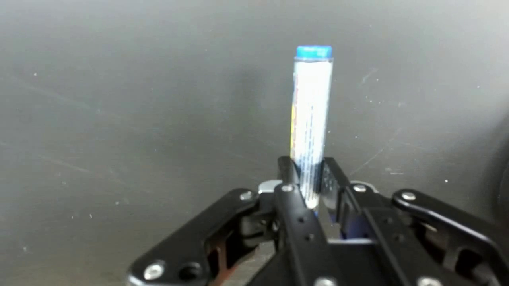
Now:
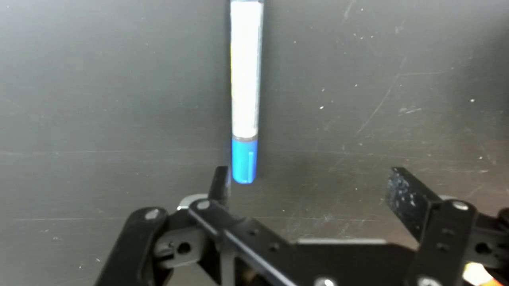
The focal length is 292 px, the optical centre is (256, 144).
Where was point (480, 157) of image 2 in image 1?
hidden
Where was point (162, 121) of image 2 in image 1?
[193, 114]
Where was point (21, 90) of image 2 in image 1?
[95, 53]
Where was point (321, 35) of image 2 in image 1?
[340, 89]
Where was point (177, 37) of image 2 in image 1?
[230, 54]
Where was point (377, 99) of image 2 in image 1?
[370, 153]
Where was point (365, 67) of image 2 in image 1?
[367, 125]
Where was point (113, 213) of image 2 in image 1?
[122, 178]
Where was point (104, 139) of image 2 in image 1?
[142, 113]
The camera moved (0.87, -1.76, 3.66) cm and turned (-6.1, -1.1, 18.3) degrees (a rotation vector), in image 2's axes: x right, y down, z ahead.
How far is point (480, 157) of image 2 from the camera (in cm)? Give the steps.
Same point in image 1: hidden, so can't triangulate
Depth by eye ~ 25.4 cm
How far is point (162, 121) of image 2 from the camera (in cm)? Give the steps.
Same point in image 1: (193, 114)
Lens distortion: small
Corrected for the turn = (193, 114) rotated by (6.1, 1.1, -18.3) degrees = (187, 104)
Parallax in x = 187 - 162 = 25 px
Pixels from centre = 187 - 256 = -69 px
Depth = (focal length * move right - pixels from centre * move ahead) / parallax = (292 * 0.87 - (-69) * 3.66) / 25 = (254.04 - (-252.54)) / 25 = 506.58 / 25 = 20.3 cm
